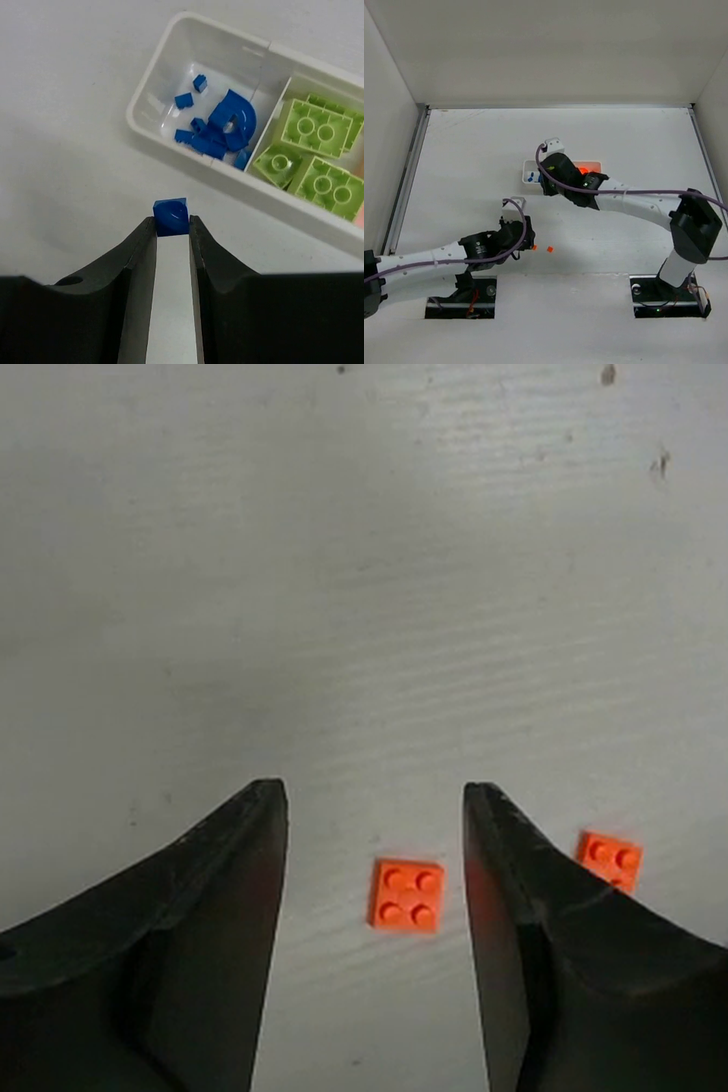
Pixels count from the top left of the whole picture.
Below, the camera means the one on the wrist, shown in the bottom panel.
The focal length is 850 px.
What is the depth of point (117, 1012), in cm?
6.4
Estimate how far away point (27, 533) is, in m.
0.179
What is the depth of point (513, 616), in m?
0.211
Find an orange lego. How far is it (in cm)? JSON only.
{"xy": [407, 895], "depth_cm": 20.3}
